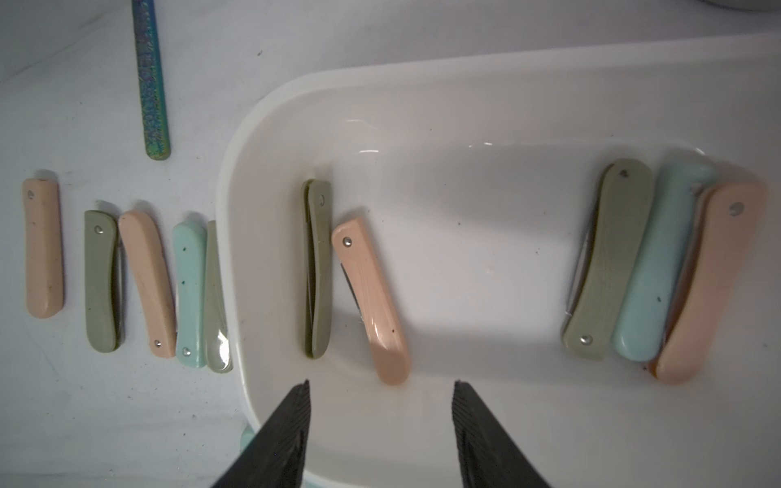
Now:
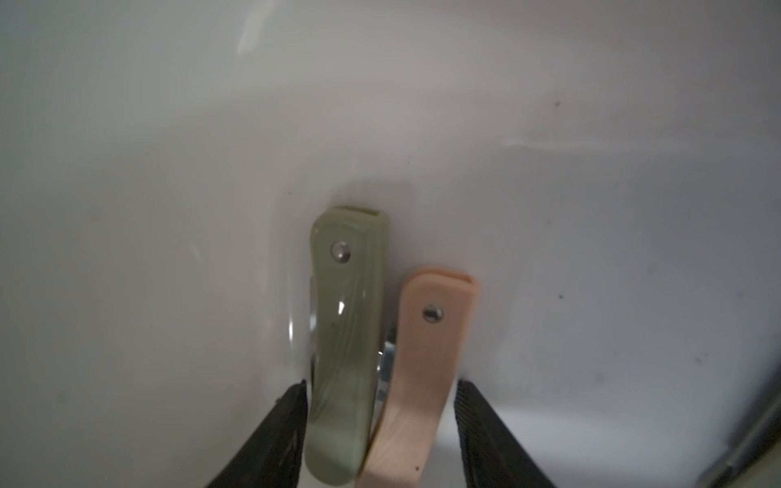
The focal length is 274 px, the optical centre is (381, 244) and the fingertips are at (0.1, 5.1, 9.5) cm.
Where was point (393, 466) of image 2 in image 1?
[380, 333]
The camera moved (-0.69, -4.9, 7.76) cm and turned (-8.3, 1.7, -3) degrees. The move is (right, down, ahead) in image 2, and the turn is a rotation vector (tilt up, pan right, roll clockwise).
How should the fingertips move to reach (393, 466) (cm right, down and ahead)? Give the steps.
Same point in image 1: (380, 333)
Lens distortion: small
With the camera's turn undone = (380, 333) rotated by (8.3, -1.7, 3) degrees = (369, 290)
Parallax in y = 290 - 466 = -176 px
Pixels from centre = 290 - 244 = 46 px
Depth = (focal length * move down - pixels from centre * move ahead) / parallax = (274 * (-4.9) - 46 * 7.76) / (-176) = (-1342.6 - 356.96) / (-176) = -1699.56 / (-176) = 9.7 cm
Right of the camera ≈ 0.5 cm
Down from the camera ≈ 7.3 cm
Offset = (right, down, depth) - fingertips = (0.5, 7.3, 9.7) - (0.1, 5.1, 9.5) = (0.4, 2.2, 0.2) cm
If I closed now, would that point be between the fingertips? no
